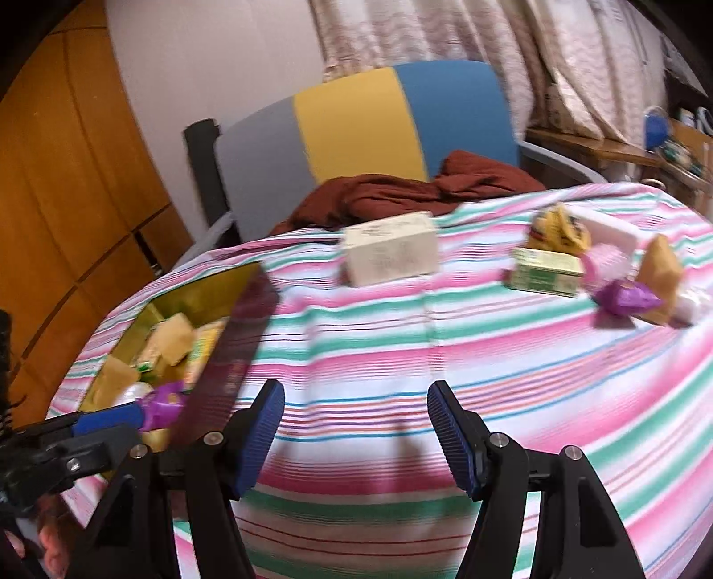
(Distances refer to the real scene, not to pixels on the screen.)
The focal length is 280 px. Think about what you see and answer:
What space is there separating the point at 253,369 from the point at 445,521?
8.22 inches

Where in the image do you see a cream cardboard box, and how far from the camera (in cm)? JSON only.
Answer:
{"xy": [392, 254], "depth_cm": 26.6}

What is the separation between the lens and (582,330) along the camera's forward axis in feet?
0.565

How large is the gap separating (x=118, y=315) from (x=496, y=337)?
876 millimetres

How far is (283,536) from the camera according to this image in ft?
0.413

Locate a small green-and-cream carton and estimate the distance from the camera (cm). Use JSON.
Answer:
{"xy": [546, 270], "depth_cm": 20.2}

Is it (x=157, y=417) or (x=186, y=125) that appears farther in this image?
(x=186, y=125)

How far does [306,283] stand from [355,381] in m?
0.167

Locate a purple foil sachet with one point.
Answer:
(628,299)

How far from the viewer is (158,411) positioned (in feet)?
0.648

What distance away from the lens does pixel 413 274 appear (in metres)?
0.280

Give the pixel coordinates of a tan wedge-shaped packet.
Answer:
(662, 267)

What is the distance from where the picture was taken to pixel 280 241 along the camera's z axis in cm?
44.2

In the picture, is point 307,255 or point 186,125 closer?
point 307,255

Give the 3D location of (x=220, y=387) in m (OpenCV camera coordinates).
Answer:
(-0.111, 0.062, 0.202)

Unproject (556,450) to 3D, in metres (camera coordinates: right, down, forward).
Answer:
(0.123, 0.084, 0.117)

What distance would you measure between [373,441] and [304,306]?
0.170 meters

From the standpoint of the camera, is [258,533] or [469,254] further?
[469,254]

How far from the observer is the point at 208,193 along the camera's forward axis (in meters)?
1.018

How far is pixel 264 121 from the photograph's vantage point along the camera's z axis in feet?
2.620

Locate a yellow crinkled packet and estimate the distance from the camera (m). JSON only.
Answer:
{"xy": [559, 232], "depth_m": 0.206}

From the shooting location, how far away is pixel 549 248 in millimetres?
221
